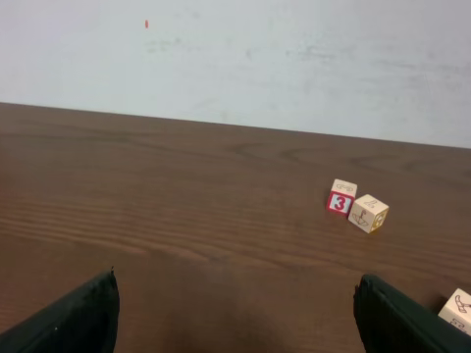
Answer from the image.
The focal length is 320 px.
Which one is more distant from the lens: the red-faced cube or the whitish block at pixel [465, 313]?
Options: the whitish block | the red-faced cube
the red-faced cube
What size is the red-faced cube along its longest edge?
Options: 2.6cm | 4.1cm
4.1cm
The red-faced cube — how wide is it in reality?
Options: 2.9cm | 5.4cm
2.9cm
